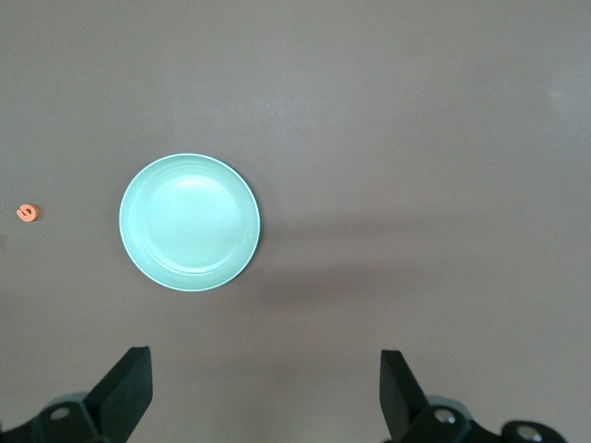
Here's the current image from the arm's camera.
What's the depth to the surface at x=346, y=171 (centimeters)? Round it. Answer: roughly 56 centimeters
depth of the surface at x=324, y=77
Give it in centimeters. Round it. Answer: roughly 54 centimeters
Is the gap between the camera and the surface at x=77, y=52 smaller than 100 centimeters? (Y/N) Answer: Y
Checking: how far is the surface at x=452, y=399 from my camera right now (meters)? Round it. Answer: roughly 0.62 meters
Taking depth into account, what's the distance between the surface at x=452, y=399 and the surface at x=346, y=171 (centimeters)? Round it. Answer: roughly 40 centimeters
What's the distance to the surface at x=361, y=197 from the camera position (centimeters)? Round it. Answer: roughly 57 centimeters
